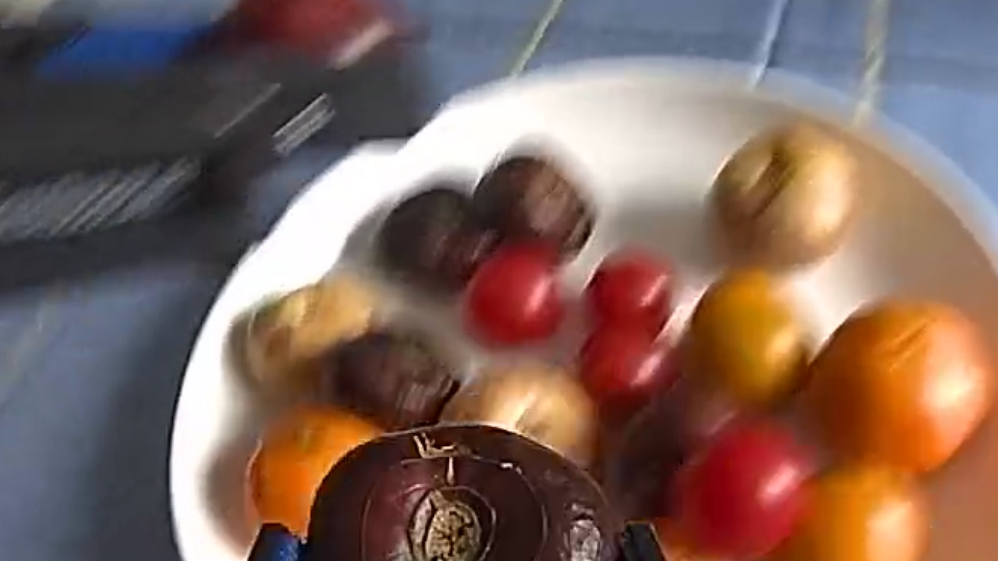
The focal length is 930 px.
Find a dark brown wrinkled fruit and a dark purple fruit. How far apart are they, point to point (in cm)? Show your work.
Dark brown wrinkled fruit: at (459, 555), depth ≈ 11.4 cm
Dark purple fruit: at (392, 379), depth ≈ 25.2 cm
Gap across the image ≈ 2.2 cm
Depth gap = 25.2 − 11.4 = 13.8 cm
Distance = √(gap across the image² + depth gap²) = √(2.2² + 13.8²) = 14.0 cm
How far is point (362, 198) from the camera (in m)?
0.33
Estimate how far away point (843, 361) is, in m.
0.23
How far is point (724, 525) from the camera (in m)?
0.20
